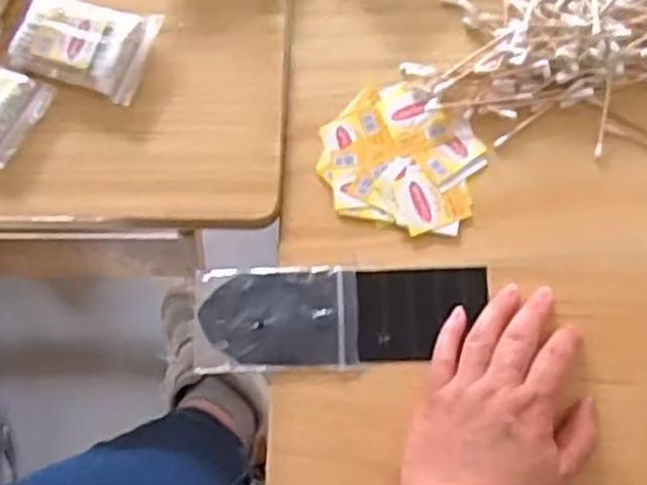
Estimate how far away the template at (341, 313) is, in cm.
46.5
